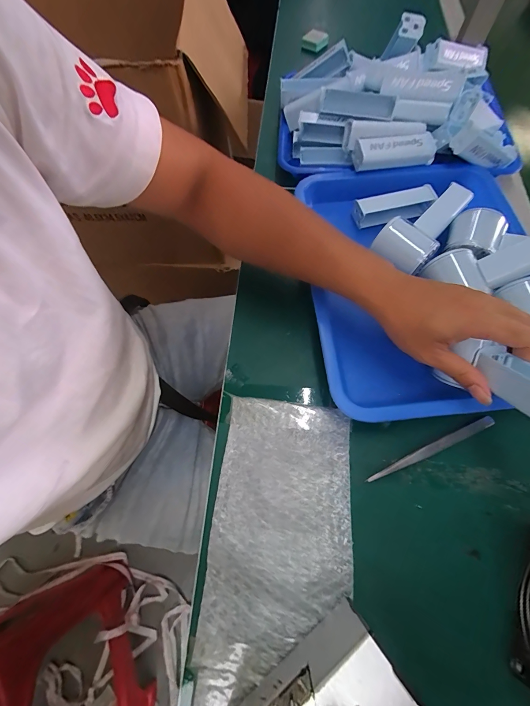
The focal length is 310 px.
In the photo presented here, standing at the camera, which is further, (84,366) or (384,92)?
(384,92)

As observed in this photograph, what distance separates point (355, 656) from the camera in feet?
0.604

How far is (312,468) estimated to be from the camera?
0.979ft

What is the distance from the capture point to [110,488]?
408 mm

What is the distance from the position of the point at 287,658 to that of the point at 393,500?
150 mm

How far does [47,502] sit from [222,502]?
0.144 m

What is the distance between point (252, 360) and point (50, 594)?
960mm

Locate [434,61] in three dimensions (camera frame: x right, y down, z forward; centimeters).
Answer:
(25.3, -43.7, 46.6)

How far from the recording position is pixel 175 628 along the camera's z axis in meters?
0.825

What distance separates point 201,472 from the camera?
18.04 inches

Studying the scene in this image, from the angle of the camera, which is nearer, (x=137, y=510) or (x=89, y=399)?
(x=89, y=399)

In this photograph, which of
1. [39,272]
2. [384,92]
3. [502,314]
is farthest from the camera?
[384,92]

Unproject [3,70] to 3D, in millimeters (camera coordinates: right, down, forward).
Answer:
(-146, -158, 174)

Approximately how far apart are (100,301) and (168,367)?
0.708 ft

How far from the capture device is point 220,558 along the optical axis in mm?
267

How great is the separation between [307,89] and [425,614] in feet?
2.173

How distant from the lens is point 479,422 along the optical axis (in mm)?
308

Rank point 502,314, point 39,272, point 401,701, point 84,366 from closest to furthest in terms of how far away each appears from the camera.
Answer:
point 401,701 → point 39,272 → point 502,314 → point 84,366

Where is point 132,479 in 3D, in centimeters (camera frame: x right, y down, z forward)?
(-18.0, 17.2, 42.3)

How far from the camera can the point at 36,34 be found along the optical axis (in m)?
0.189

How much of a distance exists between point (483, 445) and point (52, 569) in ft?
3.664

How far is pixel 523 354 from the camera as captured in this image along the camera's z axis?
0.827 ft
